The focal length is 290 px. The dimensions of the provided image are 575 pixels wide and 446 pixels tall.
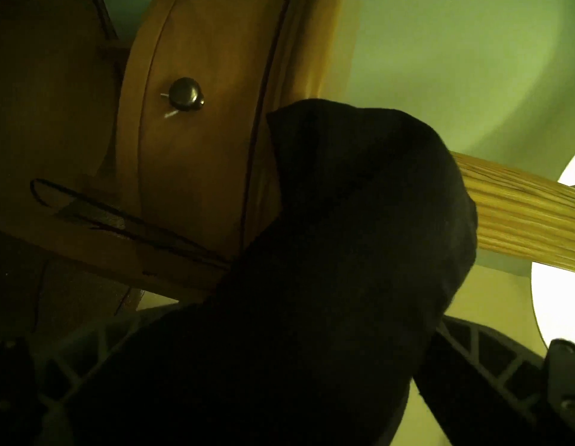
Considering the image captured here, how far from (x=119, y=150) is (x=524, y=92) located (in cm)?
75.1

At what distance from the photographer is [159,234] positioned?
0.210m

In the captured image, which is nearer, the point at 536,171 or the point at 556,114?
the point at 556,114

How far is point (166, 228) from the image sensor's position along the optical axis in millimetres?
204

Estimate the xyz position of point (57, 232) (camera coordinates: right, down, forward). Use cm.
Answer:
(-24.2, 0.9, 27.9)

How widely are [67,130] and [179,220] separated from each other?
499 mm

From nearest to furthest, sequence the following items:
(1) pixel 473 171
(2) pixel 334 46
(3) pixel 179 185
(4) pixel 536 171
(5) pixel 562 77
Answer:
(2) pixel 334 46 < (3) pixel 179 185 < (1) pixel 473 171 < (5) pixel 562 77 < (4) pixel 536 171

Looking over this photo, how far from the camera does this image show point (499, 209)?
1.083 feet

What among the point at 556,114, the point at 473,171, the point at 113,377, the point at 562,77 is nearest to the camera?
the point at 113,377

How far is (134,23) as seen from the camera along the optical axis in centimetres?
66.2

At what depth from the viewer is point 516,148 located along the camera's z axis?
66.6cm

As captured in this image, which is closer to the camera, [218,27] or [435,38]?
[218,27]

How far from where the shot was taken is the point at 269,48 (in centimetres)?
16.4

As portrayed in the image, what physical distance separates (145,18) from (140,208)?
0.428 feet

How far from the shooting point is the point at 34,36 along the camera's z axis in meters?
0.388

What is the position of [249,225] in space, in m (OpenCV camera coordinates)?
(-0.023, 0.001, 0.181)

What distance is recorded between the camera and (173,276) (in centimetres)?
24.4

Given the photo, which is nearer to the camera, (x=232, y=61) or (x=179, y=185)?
(x=232, y=61)

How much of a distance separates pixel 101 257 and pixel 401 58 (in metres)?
0.642

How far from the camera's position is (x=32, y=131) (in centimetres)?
43.3

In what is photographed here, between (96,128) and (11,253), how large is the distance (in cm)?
33.0

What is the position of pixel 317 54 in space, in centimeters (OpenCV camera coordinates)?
(1.5, -8.1, 13.6)

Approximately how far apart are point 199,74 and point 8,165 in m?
0.458
